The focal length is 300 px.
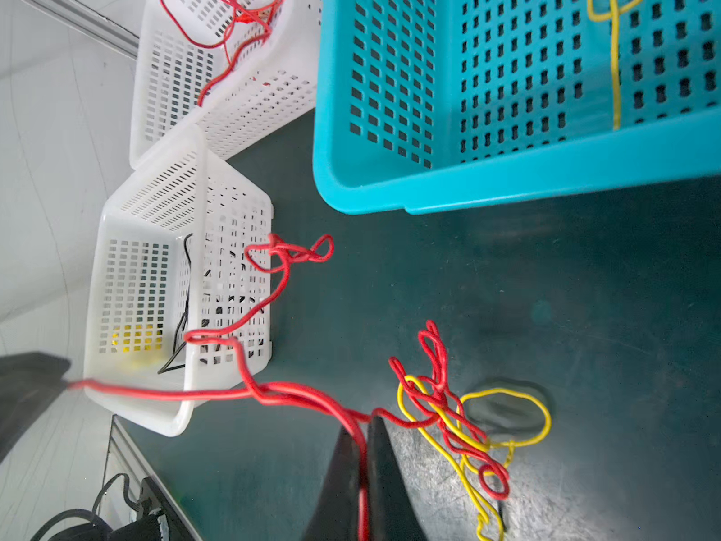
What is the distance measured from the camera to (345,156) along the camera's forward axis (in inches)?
6.98

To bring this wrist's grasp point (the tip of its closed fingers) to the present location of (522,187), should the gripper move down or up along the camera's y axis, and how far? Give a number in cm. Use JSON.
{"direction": "up", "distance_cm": 7.5}

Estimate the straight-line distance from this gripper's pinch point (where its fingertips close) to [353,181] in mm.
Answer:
124

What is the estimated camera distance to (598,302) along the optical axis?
173mm

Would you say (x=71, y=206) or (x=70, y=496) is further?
(x=70, y=496)

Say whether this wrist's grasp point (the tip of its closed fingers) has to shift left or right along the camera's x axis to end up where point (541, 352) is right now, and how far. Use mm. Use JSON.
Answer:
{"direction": "right", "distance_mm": 112}

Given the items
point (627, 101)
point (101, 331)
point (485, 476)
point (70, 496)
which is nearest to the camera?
point (627, 101)

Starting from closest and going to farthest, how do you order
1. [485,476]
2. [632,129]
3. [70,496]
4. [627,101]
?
[632,129], [627,101], [485,476], [70,496]

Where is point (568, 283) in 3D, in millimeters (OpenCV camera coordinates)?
(125, 7, 182)

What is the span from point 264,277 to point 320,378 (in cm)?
12.3

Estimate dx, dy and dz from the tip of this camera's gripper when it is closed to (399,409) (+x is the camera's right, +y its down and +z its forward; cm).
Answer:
(3.2, 5.4, 14.8)

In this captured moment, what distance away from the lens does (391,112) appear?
0.673ft

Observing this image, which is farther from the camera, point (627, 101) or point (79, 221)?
point (79, 221)

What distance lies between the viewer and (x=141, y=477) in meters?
0.551

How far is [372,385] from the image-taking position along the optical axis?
0.863ft

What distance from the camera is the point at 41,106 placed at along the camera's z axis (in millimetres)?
544

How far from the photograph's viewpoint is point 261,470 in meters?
0.347

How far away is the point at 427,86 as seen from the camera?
0.750 ft

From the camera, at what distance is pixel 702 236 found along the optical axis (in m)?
0.149

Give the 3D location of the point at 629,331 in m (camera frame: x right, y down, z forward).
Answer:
(0.145, 0.031, 0.164)

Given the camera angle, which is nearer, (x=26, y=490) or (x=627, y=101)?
(x=627, y=101)

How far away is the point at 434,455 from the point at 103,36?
2.840 feet

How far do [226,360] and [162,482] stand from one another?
0.371 meters

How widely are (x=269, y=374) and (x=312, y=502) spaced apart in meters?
0.124

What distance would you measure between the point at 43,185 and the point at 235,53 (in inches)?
16.92

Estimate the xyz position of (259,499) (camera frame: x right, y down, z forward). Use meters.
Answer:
(-0.111, 0.236, 0.344)

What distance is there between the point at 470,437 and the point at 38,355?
0.229 metres
